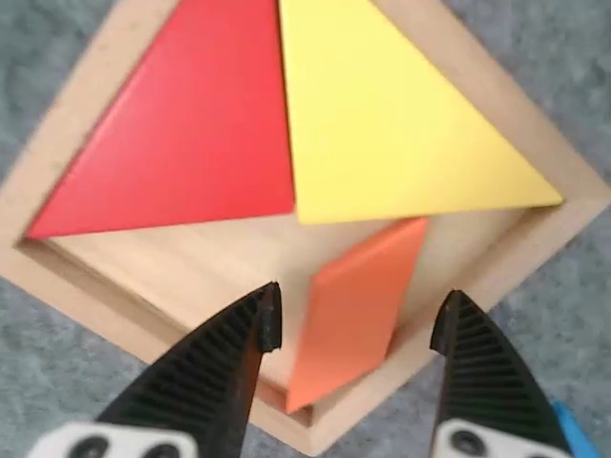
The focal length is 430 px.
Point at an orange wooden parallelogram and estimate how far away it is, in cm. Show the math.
Position in the image: (348, 334)
Endpoints: (309, 299), (395, 328)
Apparent span = sqrt((395 - 309)^2 + (328 - 299)^2) = 91 px
Real span: about 2.7 cm
Distance = focal length * real span / apparent span = 430 * 2.7 / 91 = 12.8 cm
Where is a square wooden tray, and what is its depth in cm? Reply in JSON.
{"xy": [163, 259], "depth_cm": 12.3}
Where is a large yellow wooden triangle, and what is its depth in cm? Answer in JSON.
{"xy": [382, 125], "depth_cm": 10.4}
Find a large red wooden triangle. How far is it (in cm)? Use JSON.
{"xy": [192, 134], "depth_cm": 10.3}
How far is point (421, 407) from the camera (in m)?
0.151
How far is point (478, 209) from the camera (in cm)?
11.3
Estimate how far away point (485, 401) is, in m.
0.084
